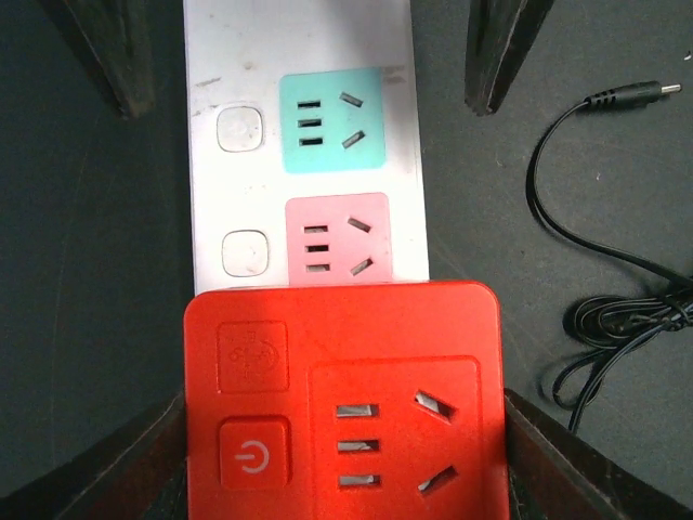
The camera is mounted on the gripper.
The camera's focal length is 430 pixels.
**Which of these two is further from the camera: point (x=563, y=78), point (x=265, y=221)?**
Point (x=563, y=78).

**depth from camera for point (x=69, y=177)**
0.173 m.

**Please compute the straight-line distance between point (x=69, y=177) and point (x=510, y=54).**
0.170 m.

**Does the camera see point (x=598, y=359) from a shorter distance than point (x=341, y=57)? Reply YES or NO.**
NO.

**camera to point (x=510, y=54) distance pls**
0.094 m.

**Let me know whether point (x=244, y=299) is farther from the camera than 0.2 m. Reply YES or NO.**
NO.

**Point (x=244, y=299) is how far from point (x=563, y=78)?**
0.156 m.

